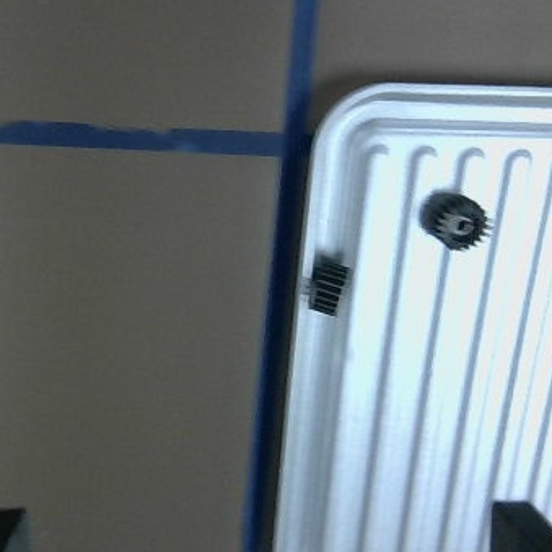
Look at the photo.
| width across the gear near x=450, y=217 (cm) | 2.7 |
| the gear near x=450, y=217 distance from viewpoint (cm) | 31.1 |
